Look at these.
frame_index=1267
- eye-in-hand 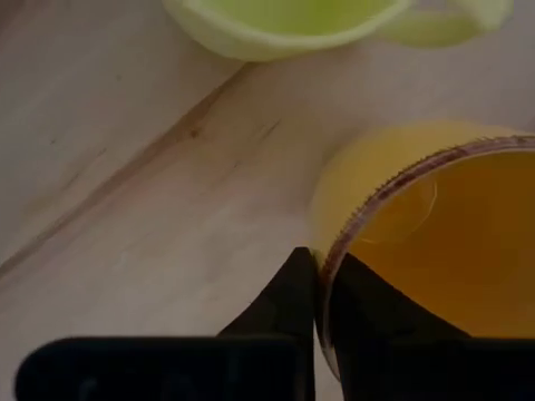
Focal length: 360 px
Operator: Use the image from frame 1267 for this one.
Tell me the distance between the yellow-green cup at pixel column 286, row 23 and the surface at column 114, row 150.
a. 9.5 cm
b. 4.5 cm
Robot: a
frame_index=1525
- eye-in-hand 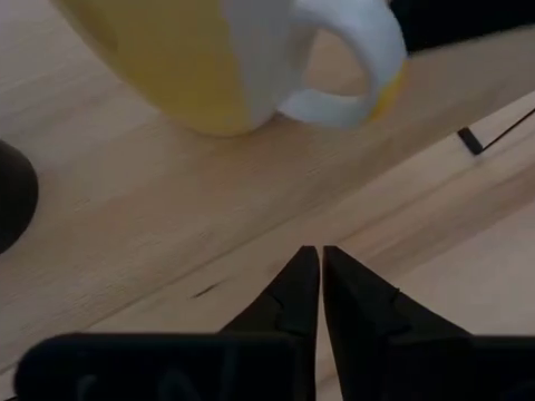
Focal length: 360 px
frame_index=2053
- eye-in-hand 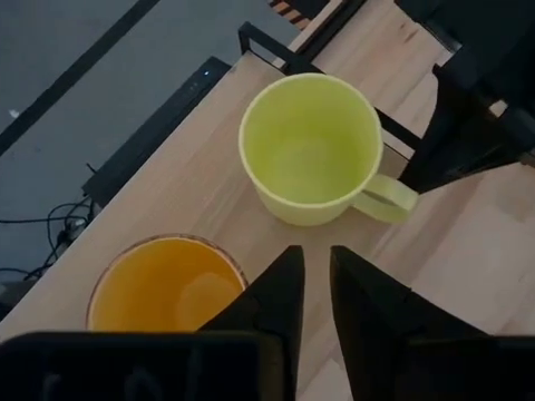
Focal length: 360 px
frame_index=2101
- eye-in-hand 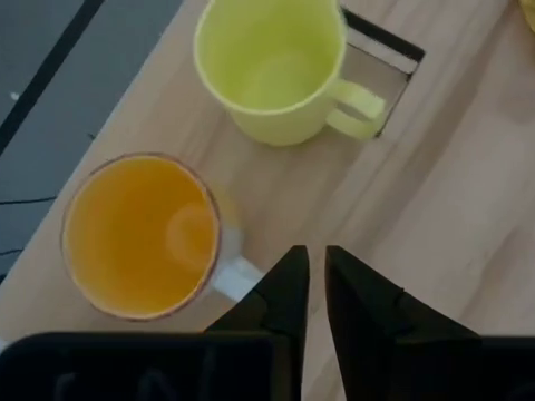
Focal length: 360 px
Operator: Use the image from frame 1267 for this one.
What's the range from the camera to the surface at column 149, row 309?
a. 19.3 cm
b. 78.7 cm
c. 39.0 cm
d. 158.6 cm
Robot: a
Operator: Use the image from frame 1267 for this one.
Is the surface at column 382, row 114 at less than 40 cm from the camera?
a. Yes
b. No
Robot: a
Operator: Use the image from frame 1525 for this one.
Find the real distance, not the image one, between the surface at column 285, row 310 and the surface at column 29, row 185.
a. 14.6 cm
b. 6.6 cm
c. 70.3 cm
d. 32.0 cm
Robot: a
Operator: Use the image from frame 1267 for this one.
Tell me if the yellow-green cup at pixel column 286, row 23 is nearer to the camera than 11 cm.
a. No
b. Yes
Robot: a
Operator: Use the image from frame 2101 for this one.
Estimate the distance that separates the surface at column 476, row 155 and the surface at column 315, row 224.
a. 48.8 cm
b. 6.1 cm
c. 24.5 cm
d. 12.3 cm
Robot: c
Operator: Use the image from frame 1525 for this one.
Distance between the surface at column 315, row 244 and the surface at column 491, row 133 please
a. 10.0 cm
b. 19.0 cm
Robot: b
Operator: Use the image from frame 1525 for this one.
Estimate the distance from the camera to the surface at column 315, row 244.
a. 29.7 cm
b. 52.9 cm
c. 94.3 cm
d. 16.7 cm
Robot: a
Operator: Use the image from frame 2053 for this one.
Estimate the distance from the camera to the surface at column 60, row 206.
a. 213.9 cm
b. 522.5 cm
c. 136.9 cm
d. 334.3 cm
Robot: c
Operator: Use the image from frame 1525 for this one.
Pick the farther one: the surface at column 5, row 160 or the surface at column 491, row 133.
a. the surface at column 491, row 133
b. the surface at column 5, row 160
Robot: a
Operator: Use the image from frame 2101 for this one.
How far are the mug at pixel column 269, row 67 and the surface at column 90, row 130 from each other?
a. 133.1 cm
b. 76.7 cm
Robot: a
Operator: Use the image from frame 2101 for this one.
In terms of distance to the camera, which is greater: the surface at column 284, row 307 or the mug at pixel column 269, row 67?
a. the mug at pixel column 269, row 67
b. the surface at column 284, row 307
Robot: a
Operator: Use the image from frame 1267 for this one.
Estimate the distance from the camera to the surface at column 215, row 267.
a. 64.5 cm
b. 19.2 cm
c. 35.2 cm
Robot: b
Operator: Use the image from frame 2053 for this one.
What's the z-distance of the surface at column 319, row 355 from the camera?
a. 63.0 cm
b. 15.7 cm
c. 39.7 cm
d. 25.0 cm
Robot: c
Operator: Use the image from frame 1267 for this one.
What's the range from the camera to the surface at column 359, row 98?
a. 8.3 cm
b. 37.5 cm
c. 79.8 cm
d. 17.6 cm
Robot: d
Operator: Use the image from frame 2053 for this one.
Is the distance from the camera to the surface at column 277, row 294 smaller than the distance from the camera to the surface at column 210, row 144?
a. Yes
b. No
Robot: a
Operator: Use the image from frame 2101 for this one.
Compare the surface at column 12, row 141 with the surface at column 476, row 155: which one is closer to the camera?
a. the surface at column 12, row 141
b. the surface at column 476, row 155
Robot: b
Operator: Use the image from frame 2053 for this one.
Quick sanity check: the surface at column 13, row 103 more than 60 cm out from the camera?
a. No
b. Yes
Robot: b
